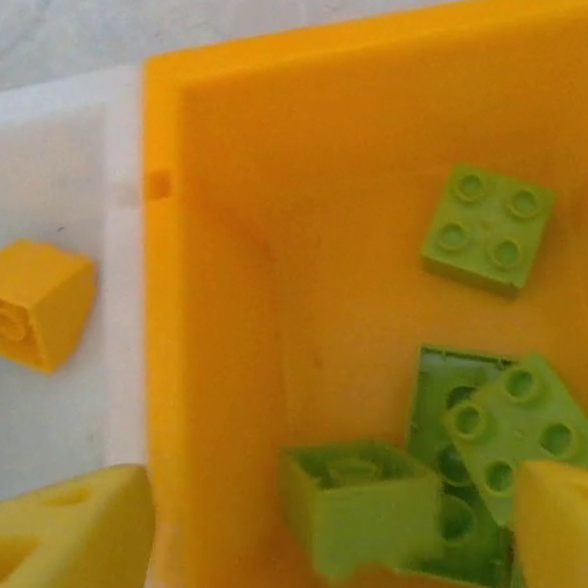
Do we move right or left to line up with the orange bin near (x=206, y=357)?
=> Left.
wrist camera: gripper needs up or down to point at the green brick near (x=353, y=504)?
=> Down.
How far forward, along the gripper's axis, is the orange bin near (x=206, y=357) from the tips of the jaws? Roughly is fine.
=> Roughly 2in.
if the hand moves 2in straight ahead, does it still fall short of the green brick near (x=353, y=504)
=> No.
